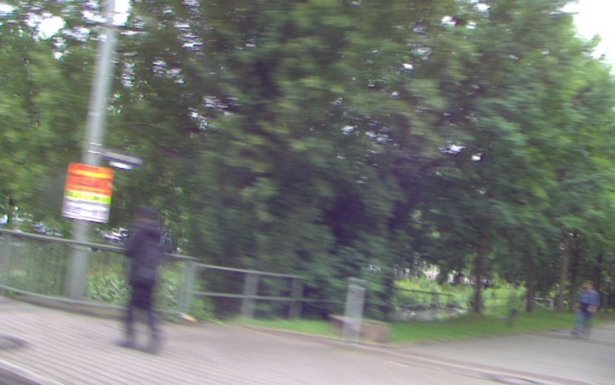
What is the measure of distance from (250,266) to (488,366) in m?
5.02

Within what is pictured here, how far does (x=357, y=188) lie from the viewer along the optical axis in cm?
1636

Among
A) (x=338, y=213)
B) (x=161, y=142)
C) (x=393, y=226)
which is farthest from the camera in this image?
(x=393, y=226)

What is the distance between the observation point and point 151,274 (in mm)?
7466

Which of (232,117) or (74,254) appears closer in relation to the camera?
(74,254)

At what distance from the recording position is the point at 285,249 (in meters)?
13.4

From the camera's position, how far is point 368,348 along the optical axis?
33.6 feet

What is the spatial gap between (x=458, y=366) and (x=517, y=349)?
4957 millimetres

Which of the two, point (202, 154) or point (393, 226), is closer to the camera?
point (202, 154)

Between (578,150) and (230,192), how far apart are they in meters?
16.0

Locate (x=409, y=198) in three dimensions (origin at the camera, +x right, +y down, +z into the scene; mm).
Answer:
(3433, 187, 21889)

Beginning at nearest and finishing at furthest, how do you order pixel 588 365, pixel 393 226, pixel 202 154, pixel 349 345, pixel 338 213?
pixel 349 345
pixel 588 365
pixel 202 154
pixel 338 213
pixel 393 226

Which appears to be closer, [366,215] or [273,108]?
[273,108]

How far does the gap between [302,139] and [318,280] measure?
3074 millimetres

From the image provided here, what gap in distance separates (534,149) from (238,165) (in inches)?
495

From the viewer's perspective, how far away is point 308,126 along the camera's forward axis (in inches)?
487

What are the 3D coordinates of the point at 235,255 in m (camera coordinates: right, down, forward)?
(-1.47, 1.24, 13.22)

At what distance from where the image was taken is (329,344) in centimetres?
1001

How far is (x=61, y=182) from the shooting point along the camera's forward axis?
507 inches

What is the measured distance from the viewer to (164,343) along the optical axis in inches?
299

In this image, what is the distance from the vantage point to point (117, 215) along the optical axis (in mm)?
15924

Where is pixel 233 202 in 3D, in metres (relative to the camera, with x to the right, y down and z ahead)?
(-1.47, 0.19, 13.06)

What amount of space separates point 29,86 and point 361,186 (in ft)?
25.5
